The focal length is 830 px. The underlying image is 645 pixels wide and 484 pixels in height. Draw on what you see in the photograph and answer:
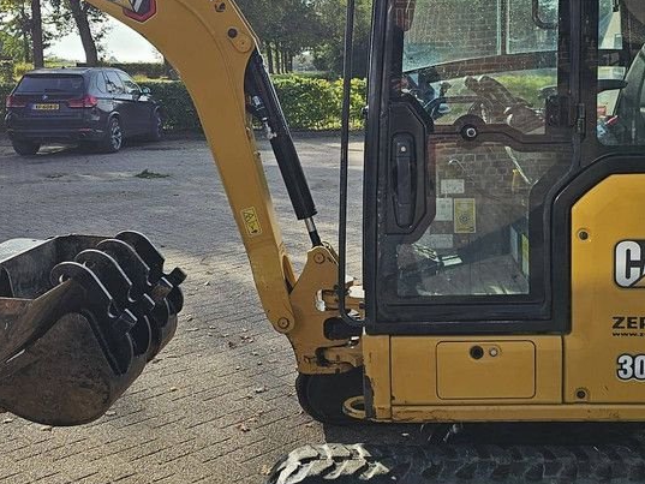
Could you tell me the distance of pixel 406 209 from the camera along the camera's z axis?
3.07 meters

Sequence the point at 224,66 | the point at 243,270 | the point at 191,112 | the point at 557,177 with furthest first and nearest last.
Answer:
the point at 191,112 > the point at 243,270 > the point at 224,66 > the point at 557,177

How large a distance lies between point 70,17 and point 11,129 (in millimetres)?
21624

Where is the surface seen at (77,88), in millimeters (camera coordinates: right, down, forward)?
(-4659, -2949, 15945)

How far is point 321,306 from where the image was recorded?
3.79 metres

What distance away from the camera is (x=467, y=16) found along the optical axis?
117 inches

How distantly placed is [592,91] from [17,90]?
14.6 m

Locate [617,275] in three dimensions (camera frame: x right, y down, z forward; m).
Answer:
(1.06, 0.12, 2.94)

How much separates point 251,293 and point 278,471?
3715 mm

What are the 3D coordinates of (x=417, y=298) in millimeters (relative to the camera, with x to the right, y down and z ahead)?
(359, 210, 3133)

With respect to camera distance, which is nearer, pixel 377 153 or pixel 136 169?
pixel 377 153

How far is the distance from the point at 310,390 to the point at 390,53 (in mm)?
1987

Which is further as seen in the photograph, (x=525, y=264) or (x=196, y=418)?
(x=196, y=418)

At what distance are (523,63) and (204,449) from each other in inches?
99.6

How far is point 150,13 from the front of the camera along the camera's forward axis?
3697mm

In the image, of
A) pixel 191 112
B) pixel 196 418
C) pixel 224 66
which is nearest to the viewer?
pixel 224 66

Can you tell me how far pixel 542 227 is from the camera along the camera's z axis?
2.99 m

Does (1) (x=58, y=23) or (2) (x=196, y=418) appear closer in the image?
(2) (x=196, y=418)

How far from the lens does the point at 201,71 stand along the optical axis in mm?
3705

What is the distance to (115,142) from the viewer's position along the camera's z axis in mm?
17113

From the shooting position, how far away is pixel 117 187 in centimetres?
1238

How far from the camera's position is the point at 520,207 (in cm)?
301

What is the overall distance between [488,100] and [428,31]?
341mm
